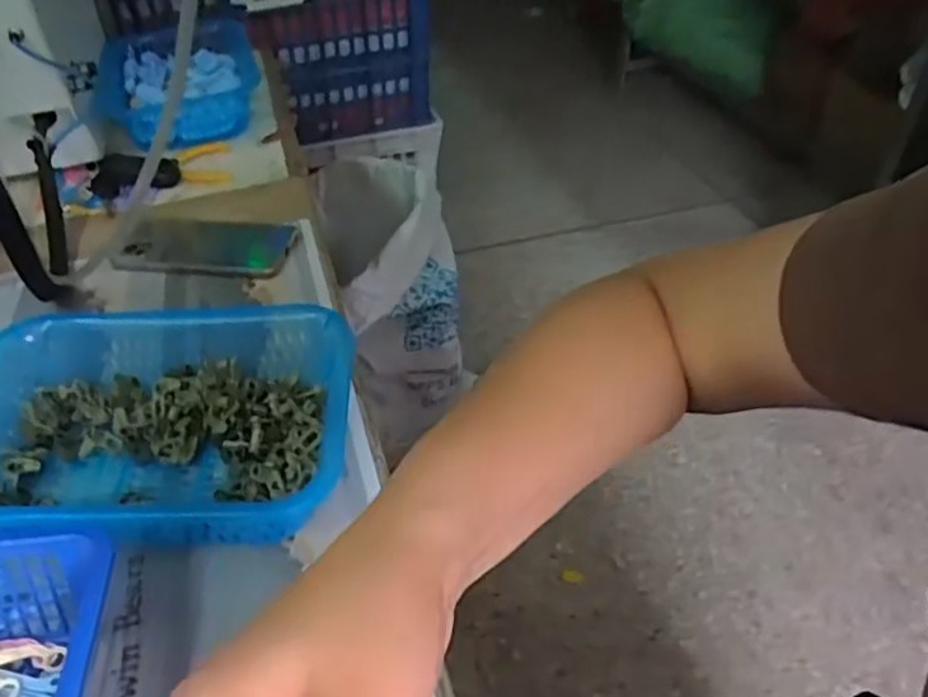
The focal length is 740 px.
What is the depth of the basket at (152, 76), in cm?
92.8
